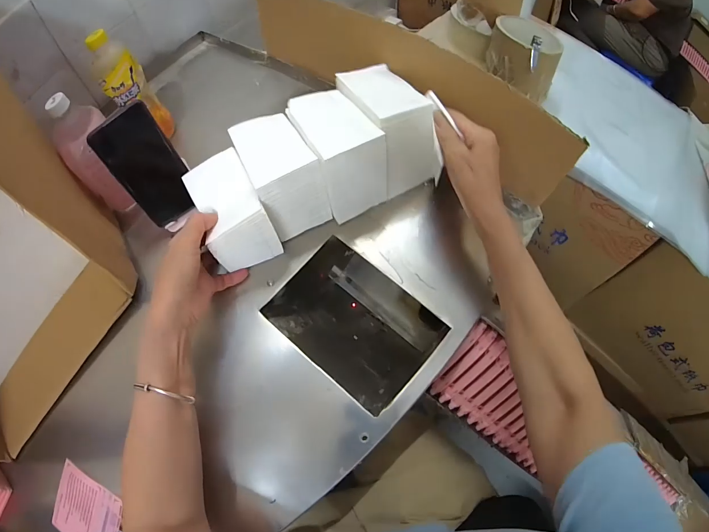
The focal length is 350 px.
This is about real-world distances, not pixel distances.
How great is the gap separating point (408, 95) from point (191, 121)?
0.360m

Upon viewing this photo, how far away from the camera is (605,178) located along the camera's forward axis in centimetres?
38.3

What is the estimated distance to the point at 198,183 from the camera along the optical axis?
1.124 feet

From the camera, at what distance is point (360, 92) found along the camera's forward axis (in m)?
0.346

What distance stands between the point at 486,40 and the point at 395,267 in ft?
1.184

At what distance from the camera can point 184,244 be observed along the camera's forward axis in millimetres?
286

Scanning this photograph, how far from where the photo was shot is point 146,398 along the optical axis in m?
0.245

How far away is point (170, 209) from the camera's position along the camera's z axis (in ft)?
1.437

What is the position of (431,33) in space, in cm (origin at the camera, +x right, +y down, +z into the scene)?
(14.3, -38.0, 48.3)

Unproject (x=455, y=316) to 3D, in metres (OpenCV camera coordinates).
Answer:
(0.114, 0.056, 0.380)

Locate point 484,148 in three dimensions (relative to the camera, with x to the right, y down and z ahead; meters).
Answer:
(0.132, -0.113, 0.319)

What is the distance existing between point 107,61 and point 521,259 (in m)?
0.532

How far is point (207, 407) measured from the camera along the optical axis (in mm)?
364

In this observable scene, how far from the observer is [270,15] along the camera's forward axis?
0.404 metres

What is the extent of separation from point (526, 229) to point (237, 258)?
35.2 centimetres

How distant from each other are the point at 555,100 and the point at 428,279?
1.086 feet

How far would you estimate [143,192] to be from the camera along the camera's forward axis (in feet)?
1.405
